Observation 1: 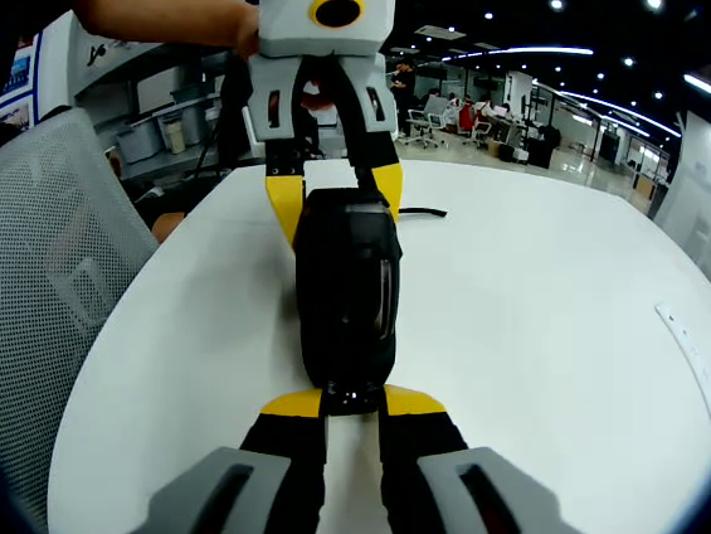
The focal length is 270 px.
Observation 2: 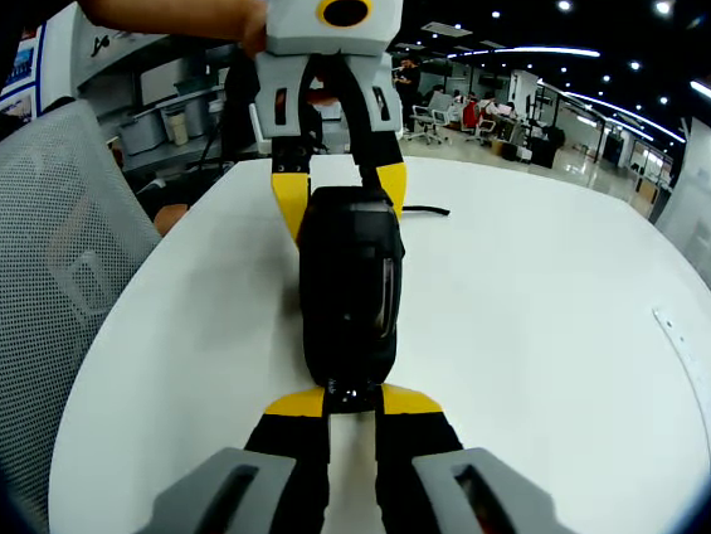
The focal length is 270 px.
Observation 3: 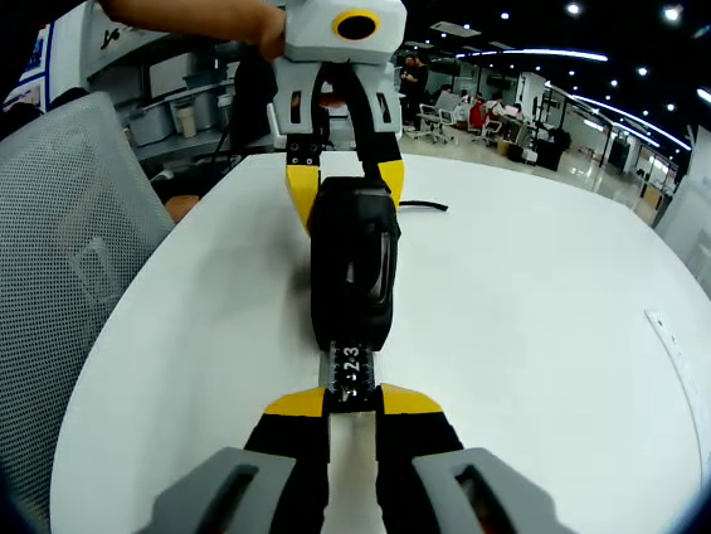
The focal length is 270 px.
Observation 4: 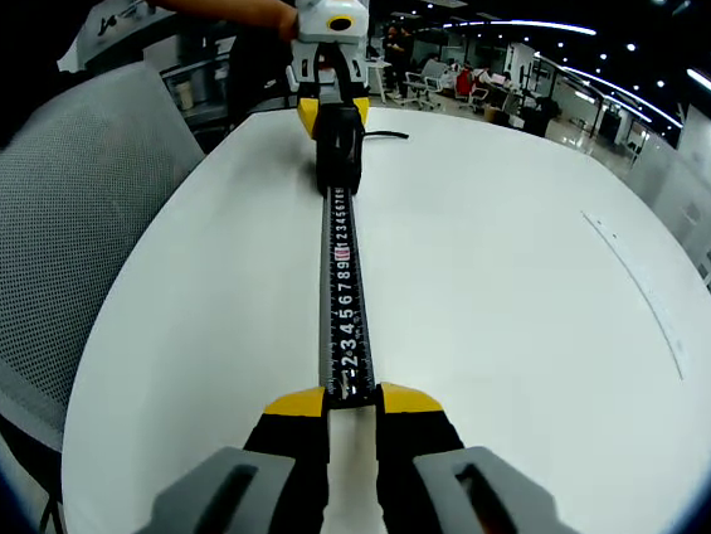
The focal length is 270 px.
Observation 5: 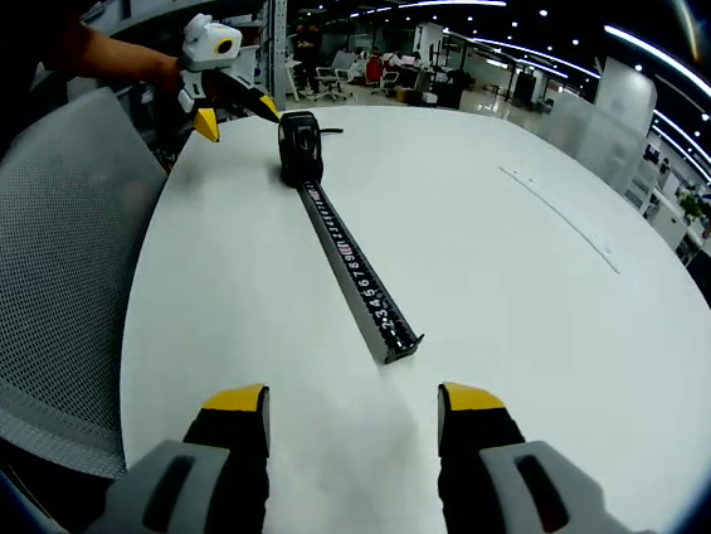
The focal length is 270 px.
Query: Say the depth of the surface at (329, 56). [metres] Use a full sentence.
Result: The range from the camera to the surface at (329, 56) is 3.969 m.
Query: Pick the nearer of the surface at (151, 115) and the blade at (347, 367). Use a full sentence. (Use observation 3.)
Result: Of the surface at (151, 115) and the blade at (347, 367), nearest the camera position is the blade at (347, 367).
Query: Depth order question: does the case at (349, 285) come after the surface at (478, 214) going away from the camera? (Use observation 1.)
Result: Nope.
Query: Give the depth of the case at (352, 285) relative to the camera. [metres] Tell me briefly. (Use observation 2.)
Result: The depth of the case at (352, 285) is 0.105 m.
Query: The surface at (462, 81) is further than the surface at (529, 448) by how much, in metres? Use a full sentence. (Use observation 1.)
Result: The depth of the surface at (462, 81) exceeds that of the surface at (529, 448) by 4.286 m.
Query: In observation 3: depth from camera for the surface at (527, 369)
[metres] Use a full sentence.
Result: The distance between the camera and the surface at (527, 369) comes out to 0.146 m.
